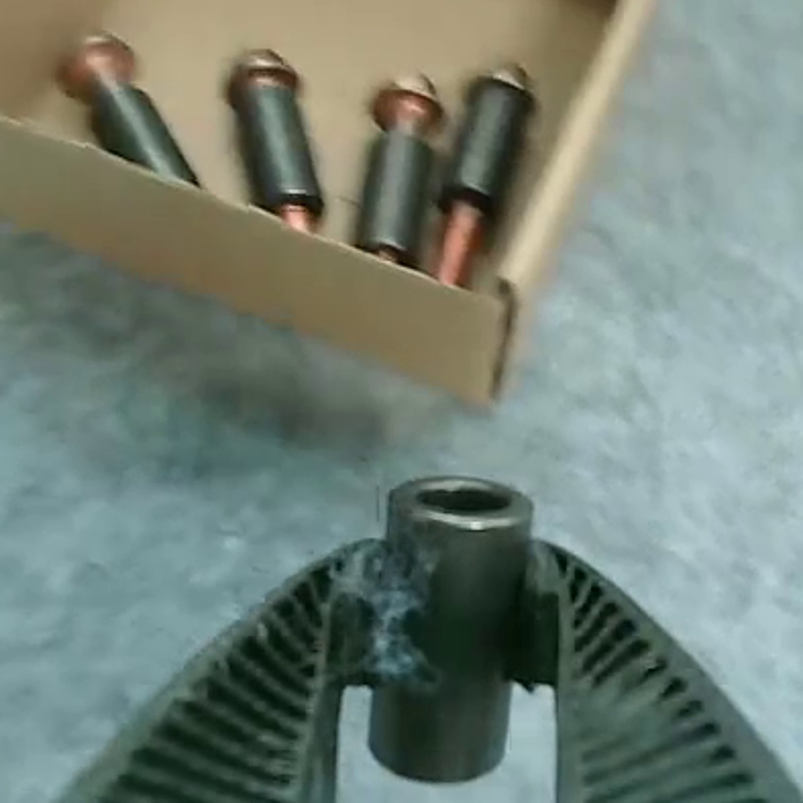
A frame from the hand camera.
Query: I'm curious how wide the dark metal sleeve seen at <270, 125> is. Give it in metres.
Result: 0.017 meters
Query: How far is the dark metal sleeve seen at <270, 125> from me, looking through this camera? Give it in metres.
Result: 0.232 meters
